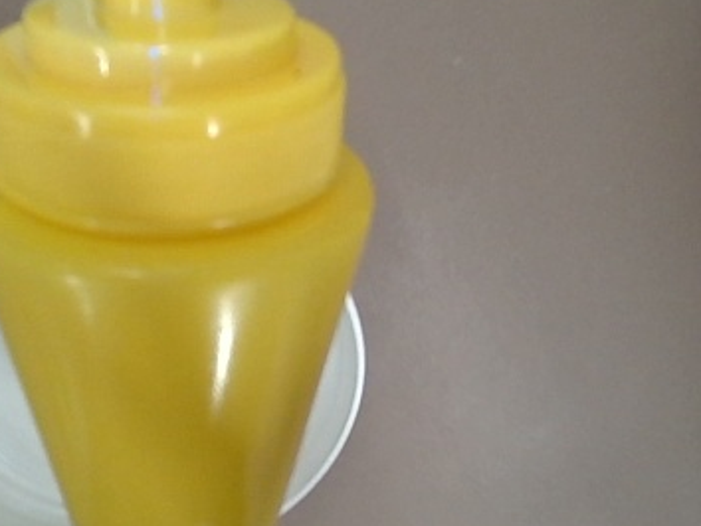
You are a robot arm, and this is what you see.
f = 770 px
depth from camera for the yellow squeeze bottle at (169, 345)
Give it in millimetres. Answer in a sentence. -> In camera coordinates, the yellow squeeze bottle at (169, 345) has a depth of 144 millimeters.
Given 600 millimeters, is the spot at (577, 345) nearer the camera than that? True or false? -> true
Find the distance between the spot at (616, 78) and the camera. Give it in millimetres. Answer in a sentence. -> In camera coordinates, the spot at (616, 78) has a depth of 342 millimeters.
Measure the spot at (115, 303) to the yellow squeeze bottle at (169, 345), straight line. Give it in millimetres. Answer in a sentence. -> The real-world distance between the spot at (115, 303) and the yellow squeeze bottle at (169, 345) is approximately 13 millimeters.
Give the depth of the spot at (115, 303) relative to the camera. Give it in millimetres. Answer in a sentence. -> The image puts the spot at (115, 303) at a depth of 143 millimeters.
